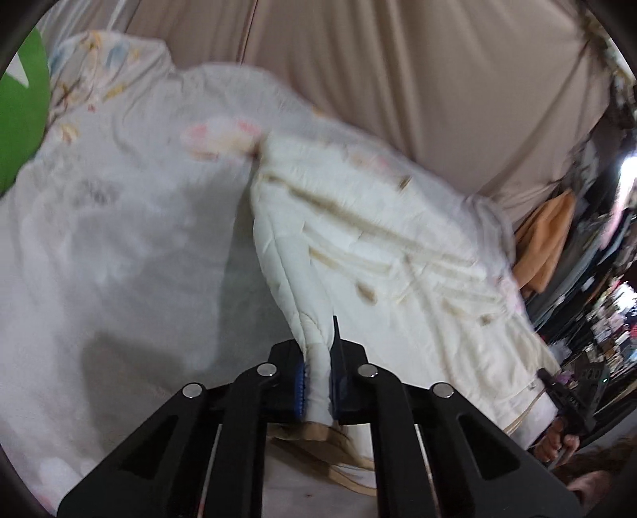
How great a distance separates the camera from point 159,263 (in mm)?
192

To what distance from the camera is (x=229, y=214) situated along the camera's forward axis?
0.272m

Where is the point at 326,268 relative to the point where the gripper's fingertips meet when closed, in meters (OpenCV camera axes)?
(0.012, -0.027, 0.149)

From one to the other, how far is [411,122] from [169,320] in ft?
2.461

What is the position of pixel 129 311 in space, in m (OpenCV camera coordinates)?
(-0.149, 0.039, 0.153)

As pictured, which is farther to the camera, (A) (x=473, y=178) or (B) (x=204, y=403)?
(A) (x=473, y=178)

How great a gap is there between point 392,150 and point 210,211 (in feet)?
2.056

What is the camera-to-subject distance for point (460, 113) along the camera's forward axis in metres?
0.546

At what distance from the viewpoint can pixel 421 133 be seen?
63.7cm

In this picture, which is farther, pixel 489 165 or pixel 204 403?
pixel 489 165

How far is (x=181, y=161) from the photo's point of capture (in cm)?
28.7

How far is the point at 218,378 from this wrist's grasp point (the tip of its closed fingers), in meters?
0.094

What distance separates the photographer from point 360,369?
77 millimetres

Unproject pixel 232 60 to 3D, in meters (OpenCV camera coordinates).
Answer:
(-0.218, -0.529, 0.460)

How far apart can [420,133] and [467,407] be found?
0.781 meters

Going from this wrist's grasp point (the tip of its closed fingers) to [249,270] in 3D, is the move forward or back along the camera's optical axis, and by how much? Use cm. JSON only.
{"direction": "forward", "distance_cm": 10.9}

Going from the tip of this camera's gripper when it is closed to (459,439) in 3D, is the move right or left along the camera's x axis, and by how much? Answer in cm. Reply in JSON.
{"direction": "right", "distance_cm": 3.8}

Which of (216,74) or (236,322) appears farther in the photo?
(216,74)

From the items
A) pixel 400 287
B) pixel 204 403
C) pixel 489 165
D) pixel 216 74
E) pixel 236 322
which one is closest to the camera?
pixel 204 403

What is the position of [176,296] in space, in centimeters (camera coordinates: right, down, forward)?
(-11.8, 2.9, 18.4)

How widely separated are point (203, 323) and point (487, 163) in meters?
0.969

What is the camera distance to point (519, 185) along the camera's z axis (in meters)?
0.693

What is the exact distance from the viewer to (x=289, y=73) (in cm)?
51.0

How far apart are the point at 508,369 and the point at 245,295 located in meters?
0.508

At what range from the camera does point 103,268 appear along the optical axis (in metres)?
0.157

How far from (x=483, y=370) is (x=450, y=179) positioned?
2.324ft

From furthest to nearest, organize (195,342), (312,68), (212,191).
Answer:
(312,68)
(212,191)
(195,342)
